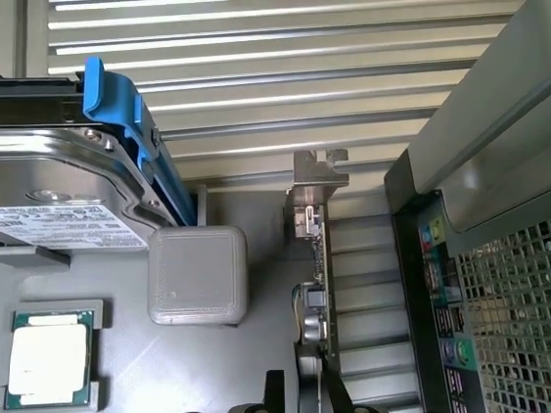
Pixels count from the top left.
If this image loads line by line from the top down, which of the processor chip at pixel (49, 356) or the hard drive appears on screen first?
the hard drive

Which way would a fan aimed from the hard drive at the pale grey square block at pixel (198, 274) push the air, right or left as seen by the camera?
right

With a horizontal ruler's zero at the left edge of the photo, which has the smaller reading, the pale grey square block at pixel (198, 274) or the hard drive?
the hard drive

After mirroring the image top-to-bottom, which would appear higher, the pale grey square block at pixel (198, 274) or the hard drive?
the pale grey square block

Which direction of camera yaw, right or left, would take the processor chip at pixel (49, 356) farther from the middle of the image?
right

